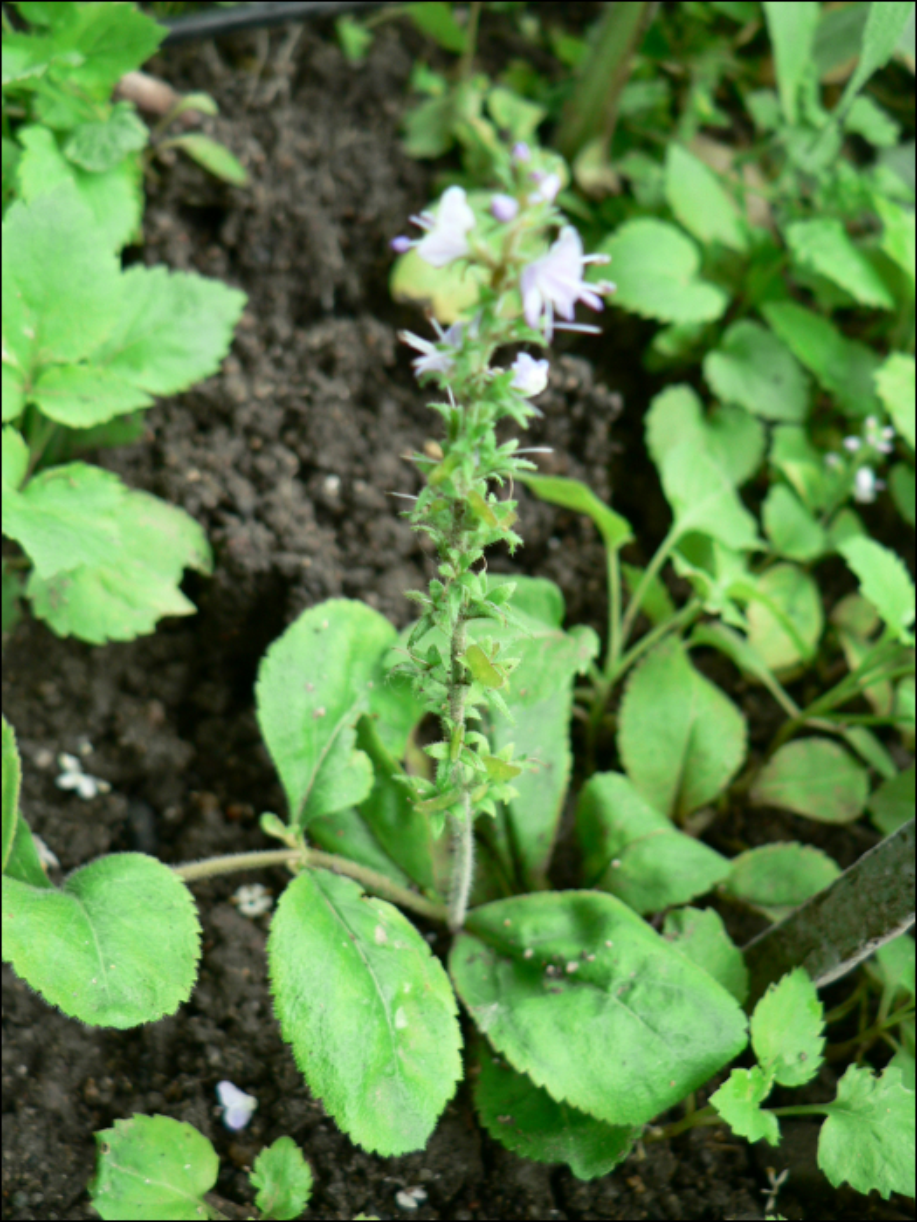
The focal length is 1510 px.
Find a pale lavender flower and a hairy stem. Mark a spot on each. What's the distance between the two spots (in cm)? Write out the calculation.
Pale lavender flower: at (559, 281), depth ~ 16.4 cm
Hairy stem: at (320, 863), depth ~ 23.0 cm
Offset in the image plane ~ 8.1 cm
Depth offset = 23.0 - 16.4 = 6.6 cm
Distance = sqrt(offset in the image plane**2 + depth offset**2) = sqrt(8.1**2 + 6.6**2) = 10.4 cm
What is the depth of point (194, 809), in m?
0.265
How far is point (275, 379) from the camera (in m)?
0.291
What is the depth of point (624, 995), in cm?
21.7
